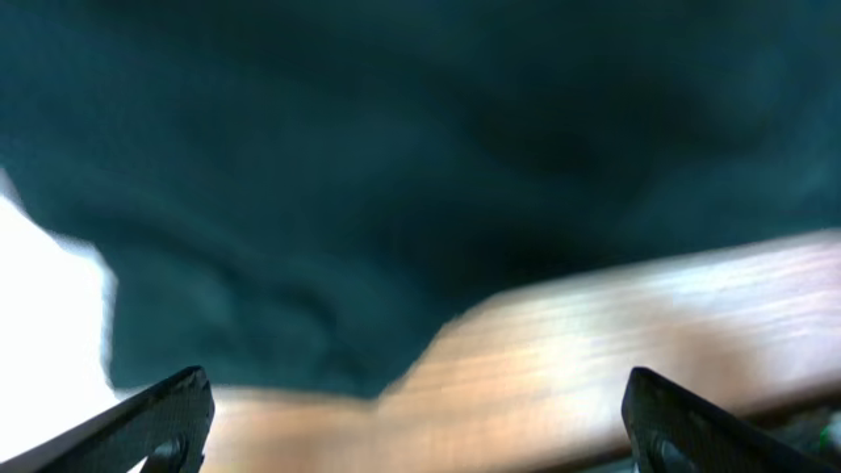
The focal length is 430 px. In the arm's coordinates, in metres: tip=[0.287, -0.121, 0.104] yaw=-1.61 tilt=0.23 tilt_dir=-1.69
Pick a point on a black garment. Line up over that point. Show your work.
Black garment: at (331, 164)
Spot straight below the gripper: (361, 196)
Offset right in the picture ≈ -0.013 m
Offset up in the picture ≈ 0.016 m
Picture right, in the arm's axes = (cos(yaw), sin(yaw)) = (cos(-1.61), sin(-1.61)) = (-0.039, -0.999)
Picture up, in the arm's axes = (-sin(yaw), cos(yaw)) = (0.999, -0.039)
Move = offset right × picture right + offset up × picture up = -0.013 × (-0.039, -0.999) + 0.016 × (0.999, -0.039) = (0.016, 0.012) m
New position = tip + move = (0.287, -0.121) + (0.016, 0.012) = (0.303, -0.109) m
Length of the move = √(0.016² + 0.012²) = 0.02000 m
Lined up before moving (within 0.02 m)? 0.02000 ≥ 0.02, so no
